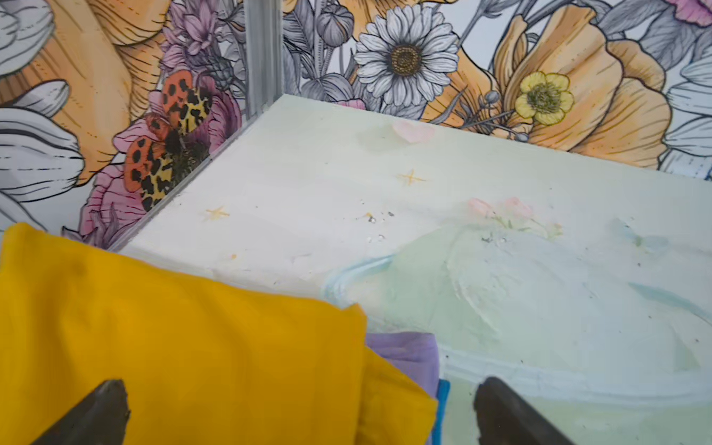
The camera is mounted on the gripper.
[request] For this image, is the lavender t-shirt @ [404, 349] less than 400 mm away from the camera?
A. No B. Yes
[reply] B.
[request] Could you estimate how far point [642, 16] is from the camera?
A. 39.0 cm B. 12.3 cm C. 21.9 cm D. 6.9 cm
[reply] A.
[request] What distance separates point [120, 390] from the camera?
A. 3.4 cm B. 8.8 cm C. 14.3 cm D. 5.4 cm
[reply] B.
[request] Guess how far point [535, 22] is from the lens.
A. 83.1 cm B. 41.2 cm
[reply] B.
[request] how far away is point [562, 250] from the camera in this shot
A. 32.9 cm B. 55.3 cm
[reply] A.
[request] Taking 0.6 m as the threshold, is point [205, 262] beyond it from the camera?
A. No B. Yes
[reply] A.
